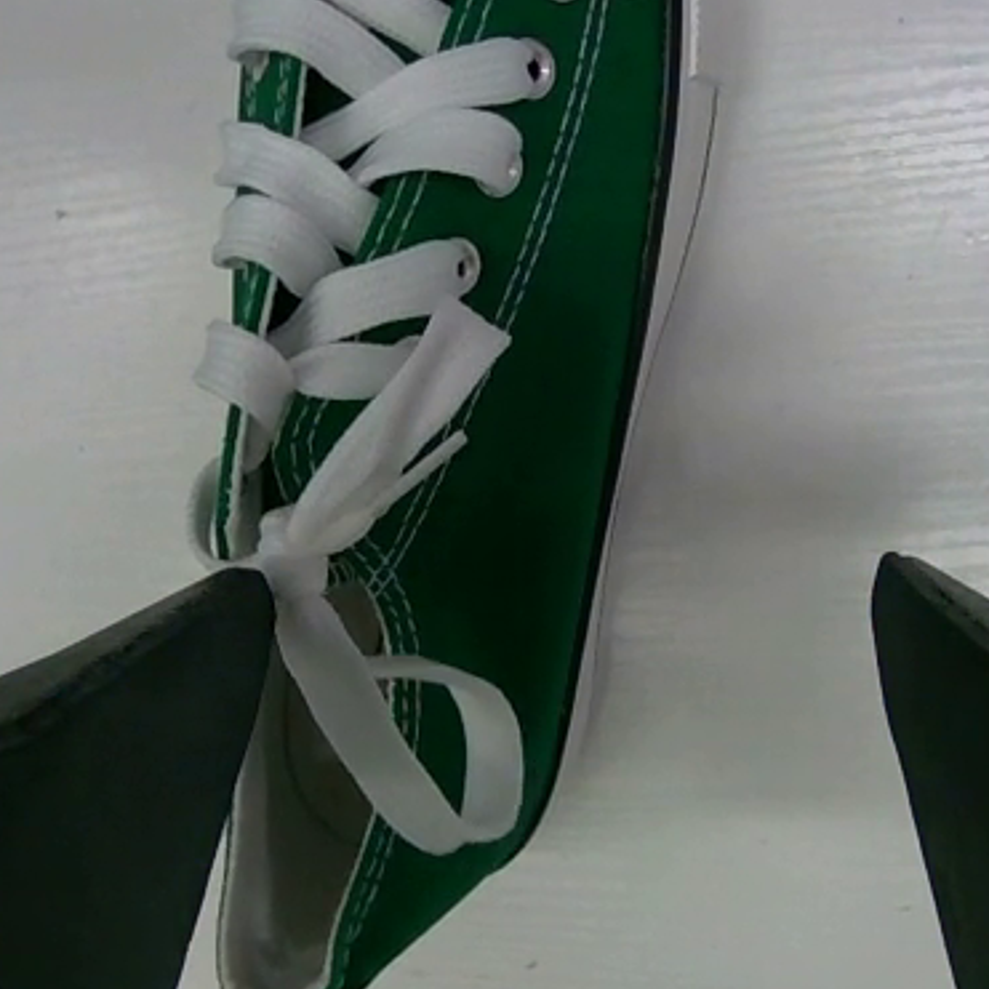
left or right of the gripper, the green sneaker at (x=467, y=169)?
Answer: left
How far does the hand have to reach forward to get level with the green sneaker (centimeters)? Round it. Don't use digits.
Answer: six centimetres
